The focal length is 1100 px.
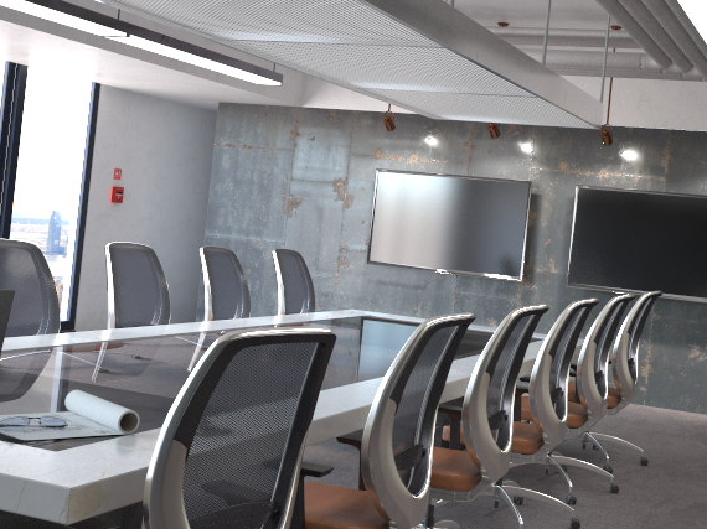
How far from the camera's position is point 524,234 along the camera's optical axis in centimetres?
1027

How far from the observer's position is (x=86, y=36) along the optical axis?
836 centimetres

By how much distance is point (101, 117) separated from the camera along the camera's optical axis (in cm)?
1152

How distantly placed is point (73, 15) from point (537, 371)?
3.51 meters

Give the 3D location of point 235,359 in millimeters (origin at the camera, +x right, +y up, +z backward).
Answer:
(-283, -229, -2712)

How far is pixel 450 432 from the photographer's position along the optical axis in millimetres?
4920

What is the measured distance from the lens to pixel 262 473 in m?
2.96

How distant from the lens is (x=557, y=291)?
1026cm

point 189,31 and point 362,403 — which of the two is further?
point 189,31

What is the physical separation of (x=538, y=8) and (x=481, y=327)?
291 centimetres

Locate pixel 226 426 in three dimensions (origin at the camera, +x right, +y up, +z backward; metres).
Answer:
(-0.31, -0.40, -2.81)

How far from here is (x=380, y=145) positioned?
36.2 ft

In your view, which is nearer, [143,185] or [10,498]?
[10,498]

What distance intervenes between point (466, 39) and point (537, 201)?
5.16 metres

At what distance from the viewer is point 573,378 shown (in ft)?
33.4

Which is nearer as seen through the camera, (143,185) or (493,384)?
(493,384)

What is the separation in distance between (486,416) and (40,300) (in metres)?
2.54

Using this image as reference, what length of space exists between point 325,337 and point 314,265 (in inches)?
338

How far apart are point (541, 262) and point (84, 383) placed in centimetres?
679

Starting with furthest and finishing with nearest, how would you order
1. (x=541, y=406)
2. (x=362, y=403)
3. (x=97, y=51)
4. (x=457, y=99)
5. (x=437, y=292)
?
(x=437, y=292)
(x=97, y=51)
(x=457, y=99)
(x=541, y=406)
(x=362, y=403)

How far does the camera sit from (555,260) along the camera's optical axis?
33.7 ft

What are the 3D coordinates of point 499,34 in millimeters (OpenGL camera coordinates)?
(1230, 1953, -9159)

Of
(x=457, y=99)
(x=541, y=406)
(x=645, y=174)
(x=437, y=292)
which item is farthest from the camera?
(x=437, y=292)
